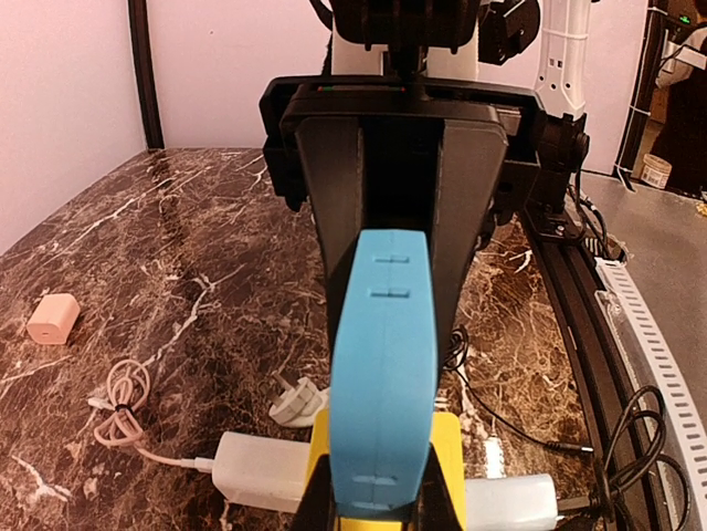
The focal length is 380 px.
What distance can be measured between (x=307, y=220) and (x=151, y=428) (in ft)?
0.970

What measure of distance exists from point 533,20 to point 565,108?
24.5cm

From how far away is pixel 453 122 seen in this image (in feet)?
0.335

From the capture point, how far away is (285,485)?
0.136 meters

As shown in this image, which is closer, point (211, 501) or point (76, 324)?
point (211, 501)

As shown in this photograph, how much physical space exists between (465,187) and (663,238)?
576mm

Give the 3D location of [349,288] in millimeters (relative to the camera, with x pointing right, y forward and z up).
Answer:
(1, 74, -4)

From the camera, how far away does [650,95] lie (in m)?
0.514

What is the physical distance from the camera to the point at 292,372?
0.273 metres

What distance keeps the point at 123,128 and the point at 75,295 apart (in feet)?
1.661

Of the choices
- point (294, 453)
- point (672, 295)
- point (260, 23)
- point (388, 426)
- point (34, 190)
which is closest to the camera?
point (388, 426)

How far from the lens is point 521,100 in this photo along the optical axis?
11.2cm

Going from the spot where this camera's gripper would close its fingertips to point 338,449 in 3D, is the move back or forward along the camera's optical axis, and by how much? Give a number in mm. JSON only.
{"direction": "back", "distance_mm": 35}

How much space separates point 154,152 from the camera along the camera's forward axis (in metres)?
0.692

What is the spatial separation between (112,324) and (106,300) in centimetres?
4.2

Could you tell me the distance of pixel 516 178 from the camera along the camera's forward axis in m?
0.125

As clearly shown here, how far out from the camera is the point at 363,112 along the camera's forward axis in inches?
4.22

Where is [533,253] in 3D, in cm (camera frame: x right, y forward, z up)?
(21.9, 40.4, 1.5)

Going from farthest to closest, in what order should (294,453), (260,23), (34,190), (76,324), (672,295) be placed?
(260,23) > (34,190) > (672,295) > (76,324) > (294,453)

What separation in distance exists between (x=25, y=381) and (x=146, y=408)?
0.134 meters

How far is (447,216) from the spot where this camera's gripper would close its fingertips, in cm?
7.2

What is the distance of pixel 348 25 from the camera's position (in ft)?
0.266

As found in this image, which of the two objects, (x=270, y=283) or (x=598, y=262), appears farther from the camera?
(x=598, y=262)

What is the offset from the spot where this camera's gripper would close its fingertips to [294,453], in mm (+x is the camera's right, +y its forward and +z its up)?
(-24, 55, -25)

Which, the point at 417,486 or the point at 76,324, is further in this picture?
the point at 76,324

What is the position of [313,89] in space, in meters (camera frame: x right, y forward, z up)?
(-0.011, 0.123, 0.062)

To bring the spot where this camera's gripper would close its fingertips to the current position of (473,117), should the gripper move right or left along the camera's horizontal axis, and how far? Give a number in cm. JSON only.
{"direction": "right", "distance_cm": 3.6}
